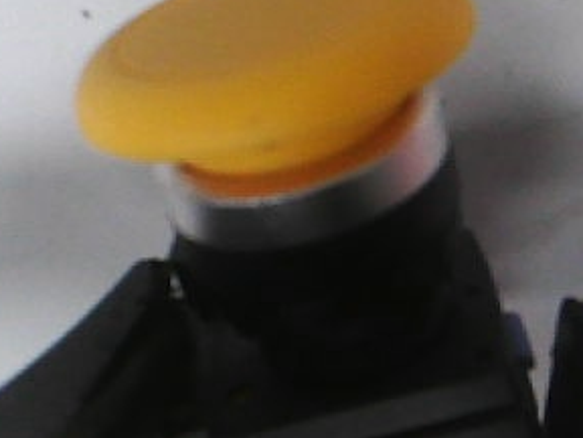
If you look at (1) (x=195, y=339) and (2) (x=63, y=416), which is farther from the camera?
(1) (x=195, y=339)

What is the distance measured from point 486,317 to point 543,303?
3.4cm

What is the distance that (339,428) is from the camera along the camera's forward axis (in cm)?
10.6

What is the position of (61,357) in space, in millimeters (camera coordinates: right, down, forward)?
(-22, 13, 100)

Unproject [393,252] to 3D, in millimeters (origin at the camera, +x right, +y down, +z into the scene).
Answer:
(11, 3, 102)

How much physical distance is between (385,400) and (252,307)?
0.017m

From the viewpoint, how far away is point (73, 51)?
0.420 feet

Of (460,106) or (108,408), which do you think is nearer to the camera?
(108,408)

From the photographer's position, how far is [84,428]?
0.295 ft

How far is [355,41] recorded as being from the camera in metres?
0.098

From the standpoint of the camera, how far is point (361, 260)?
102 millimetres

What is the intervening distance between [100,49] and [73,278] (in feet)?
0.139

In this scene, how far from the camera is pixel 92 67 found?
0.356ft

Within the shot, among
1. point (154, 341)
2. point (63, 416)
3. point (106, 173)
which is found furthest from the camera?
point (106, 173)

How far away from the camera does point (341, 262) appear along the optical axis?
0.101 metres

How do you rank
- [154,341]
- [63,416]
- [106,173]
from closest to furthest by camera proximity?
1. [63,416]
2. [154,341]
3. [106,173]

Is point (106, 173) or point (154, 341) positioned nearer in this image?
point (154, 341)

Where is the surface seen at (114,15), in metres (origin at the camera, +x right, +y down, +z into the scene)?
(-0.022, -0.026, 0.126)

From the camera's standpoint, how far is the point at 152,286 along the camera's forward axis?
113 mm

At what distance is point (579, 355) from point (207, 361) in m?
0.041

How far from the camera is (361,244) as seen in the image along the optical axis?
0.331 ft
